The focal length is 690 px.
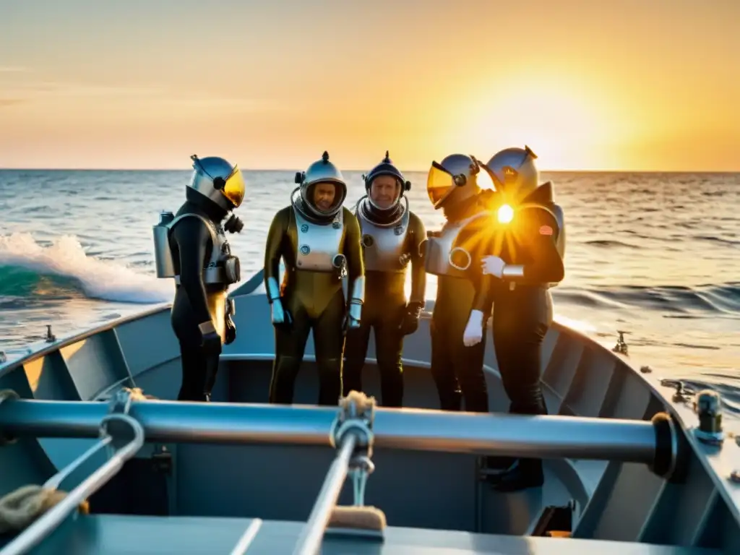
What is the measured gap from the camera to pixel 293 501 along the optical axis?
4.25 metres

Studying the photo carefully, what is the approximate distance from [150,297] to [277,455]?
1512cm

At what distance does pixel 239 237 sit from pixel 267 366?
945 inches

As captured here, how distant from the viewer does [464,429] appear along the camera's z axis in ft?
6.45

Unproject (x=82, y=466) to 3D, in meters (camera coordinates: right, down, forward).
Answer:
(-1.49, 0.98, 3.60)

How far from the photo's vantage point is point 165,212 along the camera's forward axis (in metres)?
3.69

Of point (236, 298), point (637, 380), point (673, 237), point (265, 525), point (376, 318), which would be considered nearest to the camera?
point (265, 525)

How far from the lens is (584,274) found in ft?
70.3

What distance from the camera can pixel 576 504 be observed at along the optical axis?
314 centimetres

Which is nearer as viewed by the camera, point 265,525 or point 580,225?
point 265,525

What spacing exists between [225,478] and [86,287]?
1705cm

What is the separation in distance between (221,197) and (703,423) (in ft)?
8.48

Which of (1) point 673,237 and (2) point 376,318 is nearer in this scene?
(2) point 376,318

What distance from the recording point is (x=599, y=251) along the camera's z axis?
26.5 meters

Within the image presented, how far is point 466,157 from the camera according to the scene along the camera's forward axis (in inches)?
153

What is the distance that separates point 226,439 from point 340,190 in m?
2.06

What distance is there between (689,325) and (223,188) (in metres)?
13.2

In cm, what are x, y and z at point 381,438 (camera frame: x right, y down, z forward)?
(3, 44, 190)

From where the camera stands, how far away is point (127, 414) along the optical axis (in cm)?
195

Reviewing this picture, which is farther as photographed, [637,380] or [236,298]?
[236,298]

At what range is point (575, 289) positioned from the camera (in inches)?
748

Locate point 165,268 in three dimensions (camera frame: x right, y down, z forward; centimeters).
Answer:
(-109, -5, 369)

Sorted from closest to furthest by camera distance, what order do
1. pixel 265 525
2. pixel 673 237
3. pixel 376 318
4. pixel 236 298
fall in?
pixel 265 525
pixel 376 318
pixel 236 298
pixel 673 237
